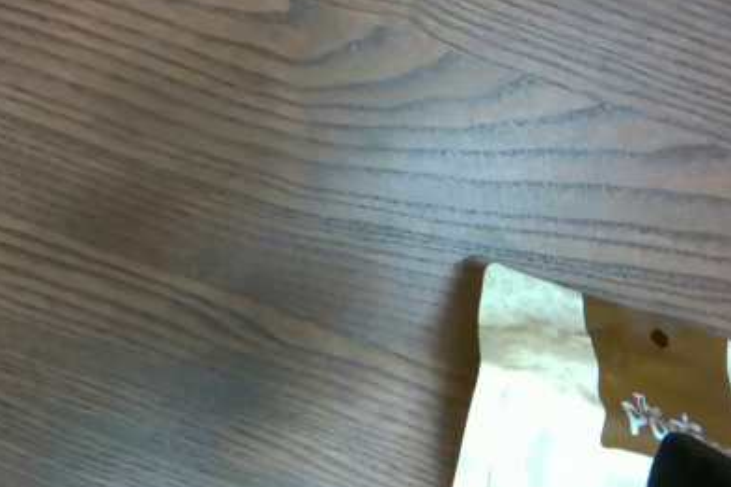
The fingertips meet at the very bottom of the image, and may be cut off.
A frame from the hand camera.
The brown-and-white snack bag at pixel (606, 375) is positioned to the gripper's right.
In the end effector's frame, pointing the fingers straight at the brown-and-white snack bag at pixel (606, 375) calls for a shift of 121 millimeters right and 70 millimeters down.
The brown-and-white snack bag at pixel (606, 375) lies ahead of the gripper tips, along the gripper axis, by 117 millimeters.
